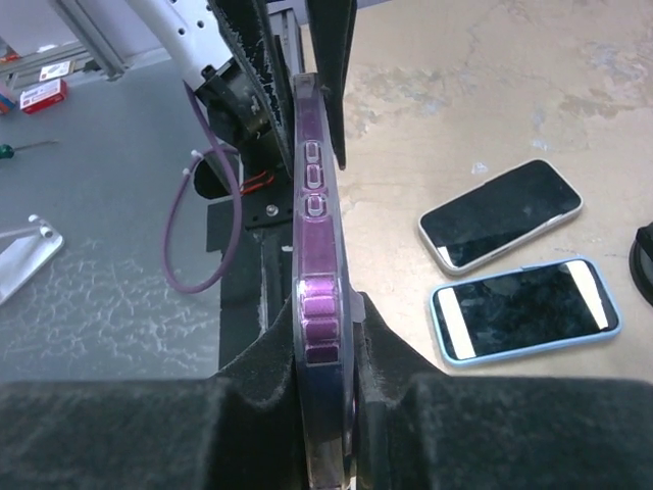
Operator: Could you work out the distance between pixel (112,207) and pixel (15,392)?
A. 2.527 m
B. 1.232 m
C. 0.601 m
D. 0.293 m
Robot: C
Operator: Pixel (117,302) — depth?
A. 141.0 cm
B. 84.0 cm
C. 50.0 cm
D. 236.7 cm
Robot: C
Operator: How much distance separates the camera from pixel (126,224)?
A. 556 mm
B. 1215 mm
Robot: A
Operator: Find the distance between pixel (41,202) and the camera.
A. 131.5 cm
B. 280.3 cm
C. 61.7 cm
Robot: C
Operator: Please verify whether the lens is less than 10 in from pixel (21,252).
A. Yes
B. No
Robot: B
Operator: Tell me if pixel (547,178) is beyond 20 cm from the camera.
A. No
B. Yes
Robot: B
